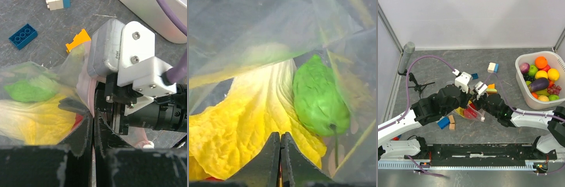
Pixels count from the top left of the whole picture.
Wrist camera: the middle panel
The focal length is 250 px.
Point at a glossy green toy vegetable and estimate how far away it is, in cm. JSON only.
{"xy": [319, 100], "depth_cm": 19.4}
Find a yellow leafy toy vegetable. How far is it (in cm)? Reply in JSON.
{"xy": [236, 129], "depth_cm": 18.0}
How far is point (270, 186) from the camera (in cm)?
7.4
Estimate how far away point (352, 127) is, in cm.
30.0
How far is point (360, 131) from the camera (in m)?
0.30
